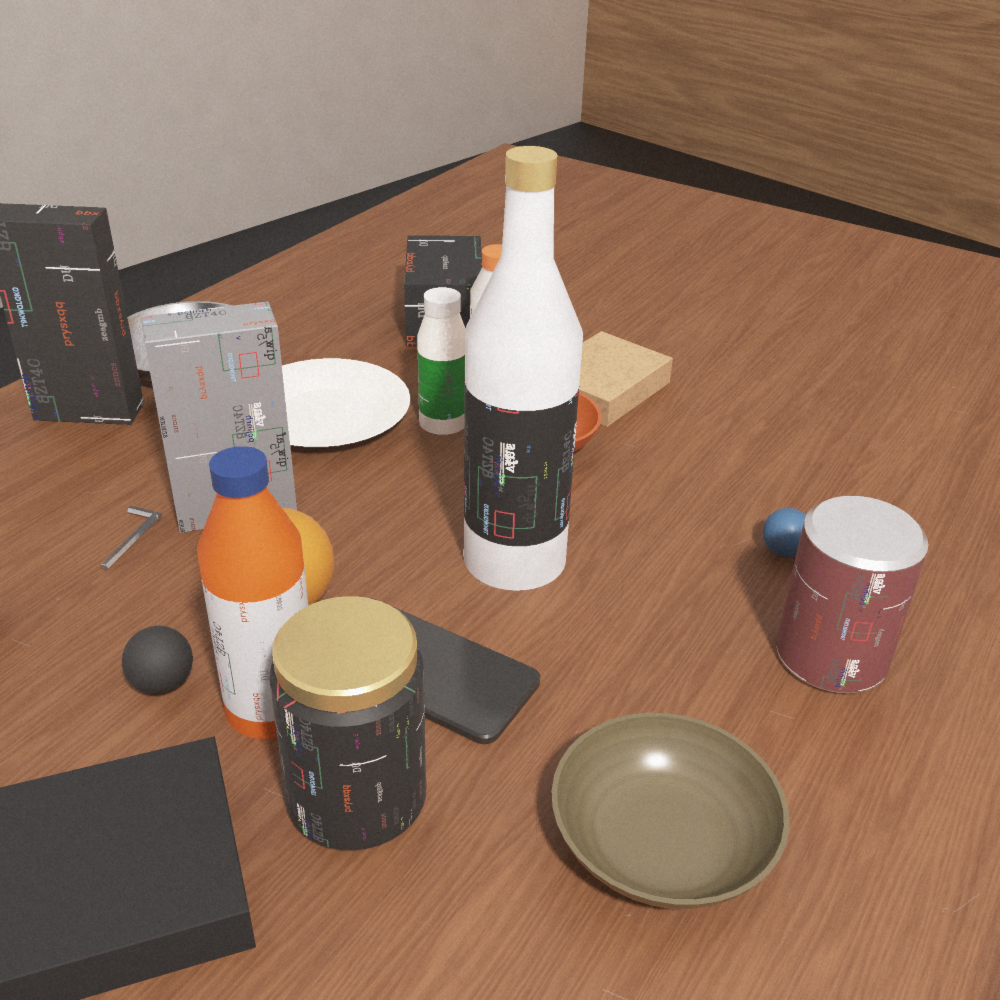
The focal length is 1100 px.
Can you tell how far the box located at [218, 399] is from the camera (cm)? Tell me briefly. It's roughly 77.6 cm from the lens.
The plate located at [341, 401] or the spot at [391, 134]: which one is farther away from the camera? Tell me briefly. That would be the spot at [391, 134].
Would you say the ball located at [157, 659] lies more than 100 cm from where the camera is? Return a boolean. False
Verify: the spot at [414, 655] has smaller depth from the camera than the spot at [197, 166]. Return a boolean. True
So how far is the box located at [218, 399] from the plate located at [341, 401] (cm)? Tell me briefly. Roughly 21.6 cm.
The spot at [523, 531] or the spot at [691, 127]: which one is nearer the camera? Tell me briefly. It looks like the spot at [523, 531] is nearer.
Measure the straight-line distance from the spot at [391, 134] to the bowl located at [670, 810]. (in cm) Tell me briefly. They're about 365.6 cm apart.
